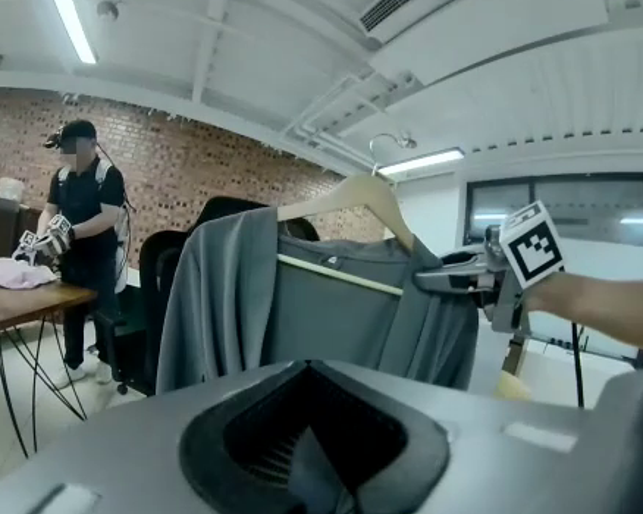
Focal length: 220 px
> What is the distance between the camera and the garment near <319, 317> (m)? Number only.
0.281
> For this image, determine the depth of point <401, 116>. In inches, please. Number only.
91.5
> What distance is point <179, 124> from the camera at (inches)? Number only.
81.1
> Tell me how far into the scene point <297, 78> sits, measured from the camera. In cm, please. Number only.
196.1
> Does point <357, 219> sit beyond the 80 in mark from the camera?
Yes
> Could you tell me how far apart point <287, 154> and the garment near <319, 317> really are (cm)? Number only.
298.3
